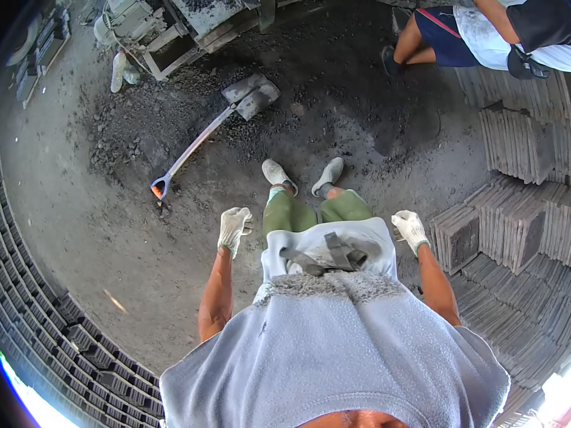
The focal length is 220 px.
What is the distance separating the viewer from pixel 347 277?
0.32m

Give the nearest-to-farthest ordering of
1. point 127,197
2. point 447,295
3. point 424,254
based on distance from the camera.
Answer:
point 447,295, point 424,254, point 127,197

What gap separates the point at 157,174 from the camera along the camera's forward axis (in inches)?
45.44

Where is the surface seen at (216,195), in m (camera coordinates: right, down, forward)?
(-0.404, -0.109, 1.246)

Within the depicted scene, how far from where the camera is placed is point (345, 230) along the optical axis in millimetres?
440

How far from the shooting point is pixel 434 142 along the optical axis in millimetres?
1143

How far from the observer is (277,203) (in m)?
0.67

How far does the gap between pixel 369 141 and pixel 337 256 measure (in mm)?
1042

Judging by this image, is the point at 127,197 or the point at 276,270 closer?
the point at 276,270

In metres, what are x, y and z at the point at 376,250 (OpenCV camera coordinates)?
(0.169, 0.069, 0.381)

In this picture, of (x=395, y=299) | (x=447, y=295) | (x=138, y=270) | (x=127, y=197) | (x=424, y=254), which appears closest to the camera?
(x=395, y=299)

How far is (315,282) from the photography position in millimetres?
290

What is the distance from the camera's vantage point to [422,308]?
0.22 m

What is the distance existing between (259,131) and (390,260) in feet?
3.25

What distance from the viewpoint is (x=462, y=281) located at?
117.1 cm

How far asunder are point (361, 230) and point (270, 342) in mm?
313

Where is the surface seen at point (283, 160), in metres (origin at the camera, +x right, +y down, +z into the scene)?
(-0.011, -0.297, 1.190)

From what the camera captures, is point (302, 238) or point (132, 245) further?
point (132, 245)

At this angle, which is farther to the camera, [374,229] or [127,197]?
[127,197]

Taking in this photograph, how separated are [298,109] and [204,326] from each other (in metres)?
1.10

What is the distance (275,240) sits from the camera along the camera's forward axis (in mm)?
510

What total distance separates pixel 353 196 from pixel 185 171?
94.0 cm

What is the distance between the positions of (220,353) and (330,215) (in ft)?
1.70
